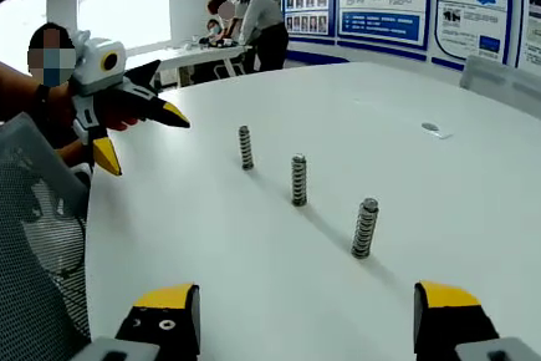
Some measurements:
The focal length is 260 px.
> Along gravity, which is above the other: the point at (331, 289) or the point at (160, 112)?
The point at (160, 112).
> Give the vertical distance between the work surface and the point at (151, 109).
8.8 cm.
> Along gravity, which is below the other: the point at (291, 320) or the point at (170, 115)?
The point at (291, 320).
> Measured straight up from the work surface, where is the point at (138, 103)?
10.0 cm.
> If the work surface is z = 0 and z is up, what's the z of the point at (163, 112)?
8.1 cm.
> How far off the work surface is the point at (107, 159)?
7.8 cm.
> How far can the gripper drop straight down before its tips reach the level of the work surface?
6.4 cm.
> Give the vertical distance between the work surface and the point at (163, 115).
7.7 cm.
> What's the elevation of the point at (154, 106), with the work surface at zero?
9.2 cm.
